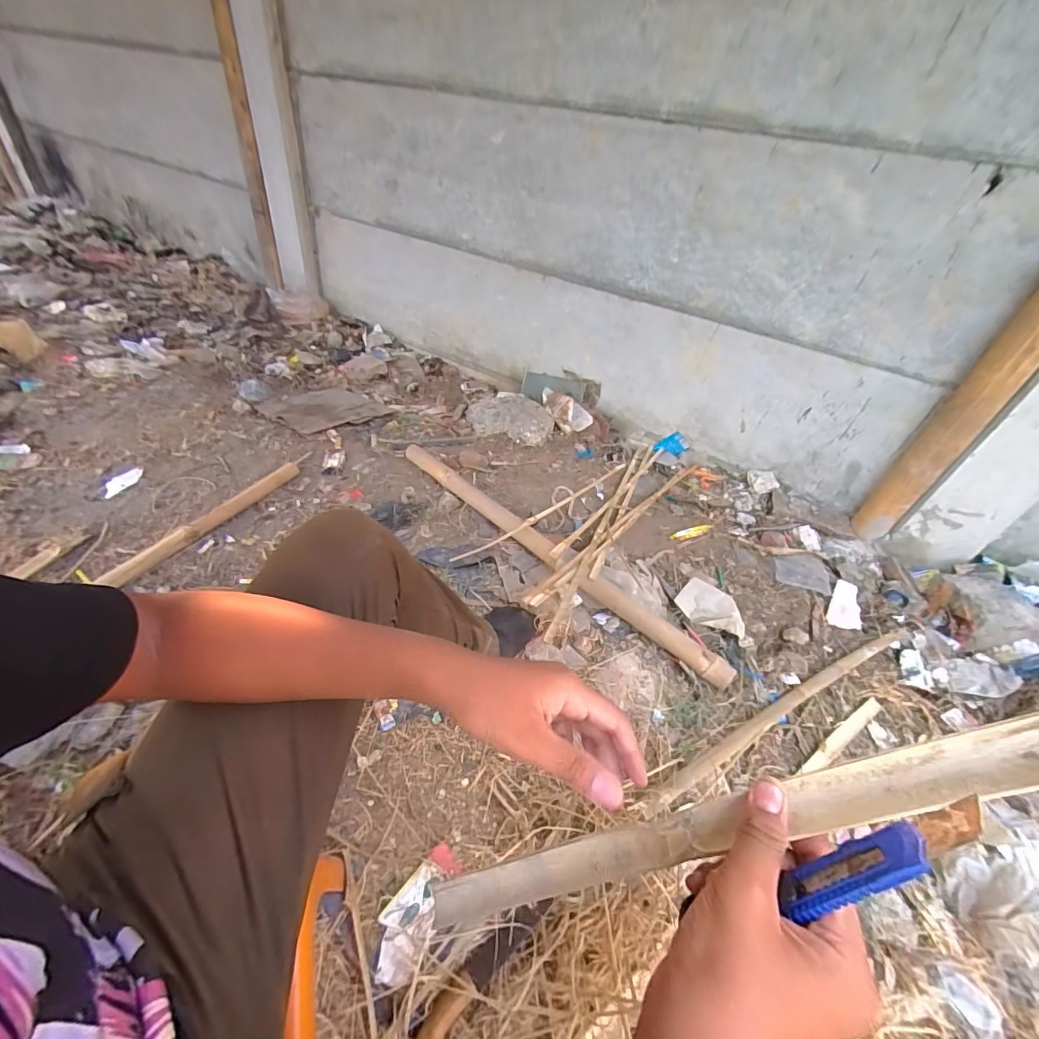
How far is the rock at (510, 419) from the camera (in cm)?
150.3
